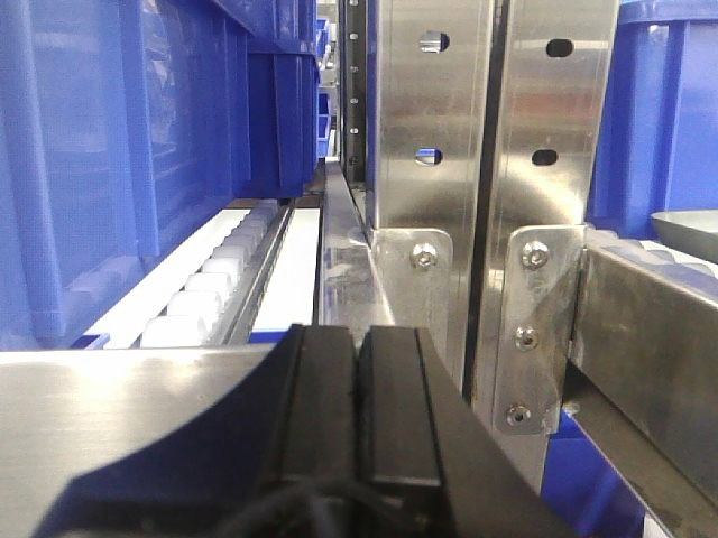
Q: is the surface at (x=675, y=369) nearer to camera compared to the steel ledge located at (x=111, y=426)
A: No.
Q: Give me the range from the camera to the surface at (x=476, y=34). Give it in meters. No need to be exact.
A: Around 0.24 m.
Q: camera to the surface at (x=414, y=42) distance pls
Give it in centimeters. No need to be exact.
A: The depth is 24 cm.
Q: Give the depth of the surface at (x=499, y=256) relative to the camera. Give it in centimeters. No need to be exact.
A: Roughly 28 cm.
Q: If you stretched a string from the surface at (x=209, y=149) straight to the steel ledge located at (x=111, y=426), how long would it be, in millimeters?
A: Best guess: 294 mm.
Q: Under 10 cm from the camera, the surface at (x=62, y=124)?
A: No.
